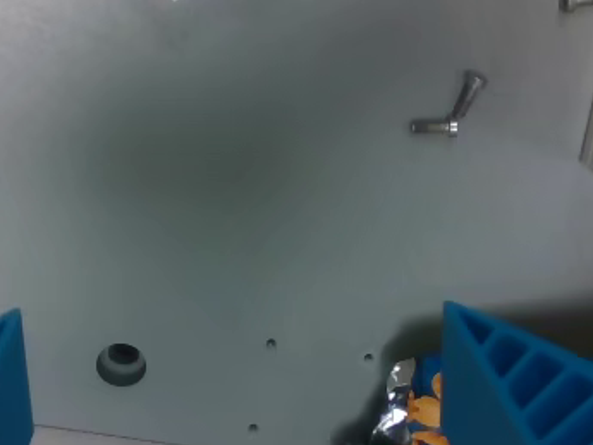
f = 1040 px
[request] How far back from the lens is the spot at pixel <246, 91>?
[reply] It's about 309 mm away.
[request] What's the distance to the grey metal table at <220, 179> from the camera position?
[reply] The camera is 319 mm from the grey metal table at <220, 179>.
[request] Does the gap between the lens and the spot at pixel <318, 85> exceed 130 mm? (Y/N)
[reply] Y
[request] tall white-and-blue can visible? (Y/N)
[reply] N
